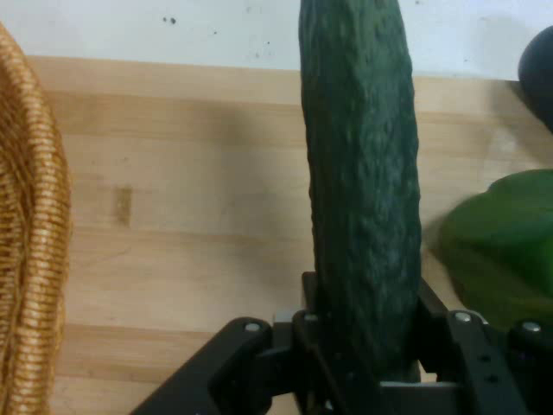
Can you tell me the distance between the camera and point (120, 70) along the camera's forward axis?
0.278m

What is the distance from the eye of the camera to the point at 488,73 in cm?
29.4

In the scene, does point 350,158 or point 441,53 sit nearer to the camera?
point 350,158

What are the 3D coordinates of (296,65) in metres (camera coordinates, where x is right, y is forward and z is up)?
(0.011, 0.297, 0.080)

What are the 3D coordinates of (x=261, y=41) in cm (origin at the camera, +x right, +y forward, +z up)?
(-0.9, 30.0, 9.5)

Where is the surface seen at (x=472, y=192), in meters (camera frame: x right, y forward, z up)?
(0.098, 0.265, 0.007)

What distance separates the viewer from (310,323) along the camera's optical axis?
131 millimetres

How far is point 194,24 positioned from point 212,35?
0.49 inches

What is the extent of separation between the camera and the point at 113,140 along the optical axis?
27.2cm

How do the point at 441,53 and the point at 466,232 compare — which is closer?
the point at 466,232

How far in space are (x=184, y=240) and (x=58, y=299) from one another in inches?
3.17

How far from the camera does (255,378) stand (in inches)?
4.99

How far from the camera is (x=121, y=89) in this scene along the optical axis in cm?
27.7

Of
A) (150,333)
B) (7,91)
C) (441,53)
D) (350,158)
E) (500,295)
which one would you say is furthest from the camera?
(441,53)

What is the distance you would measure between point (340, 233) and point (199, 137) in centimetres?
15.0

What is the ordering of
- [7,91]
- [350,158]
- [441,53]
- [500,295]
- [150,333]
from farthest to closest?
[441,53], [150,333], [500,295], [7,91], [350,158]

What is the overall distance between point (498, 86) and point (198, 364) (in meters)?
0.228

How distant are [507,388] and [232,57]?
24.3 centimetres

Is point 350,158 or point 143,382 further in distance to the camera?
point 143,382

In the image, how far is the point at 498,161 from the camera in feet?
0.876

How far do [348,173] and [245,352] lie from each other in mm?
52

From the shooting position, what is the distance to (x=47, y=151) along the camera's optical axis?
191 mm

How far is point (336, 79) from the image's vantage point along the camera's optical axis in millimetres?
135
